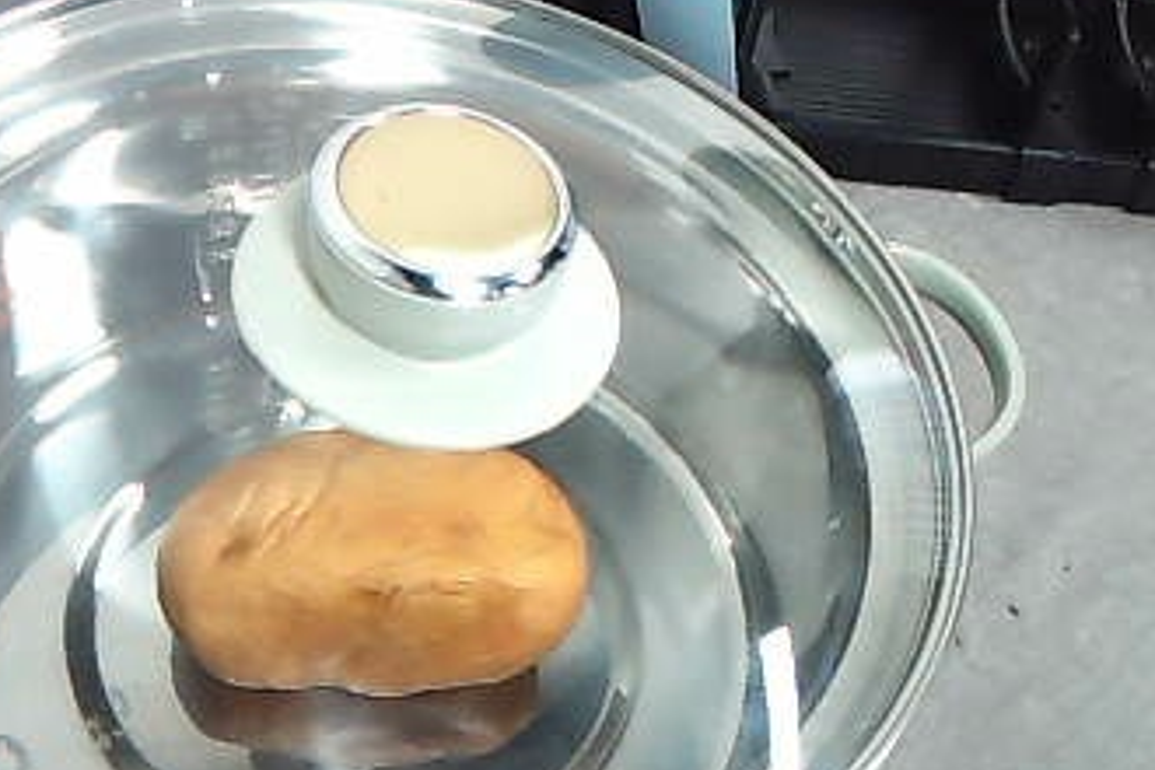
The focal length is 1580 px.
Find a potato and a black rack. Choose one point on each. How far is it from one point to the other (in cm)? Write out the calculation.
Potato: at (344, 561), depth ≈ 34.4 cm
Black rack: at (999, 75), depth ≈ 63.9 cm
Offset across the image ≈ 26.0 cm
Depth offset = 63.9 − 34.4 = 29.5 cm
Straight-line distance = √(offset across the image² + depth offset²) = √(26.0² + 29.5²) = 39.3 cm
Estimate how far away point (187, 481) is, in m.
0.403
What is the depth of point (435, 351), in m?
0.284
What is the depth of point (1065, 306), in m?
0.601
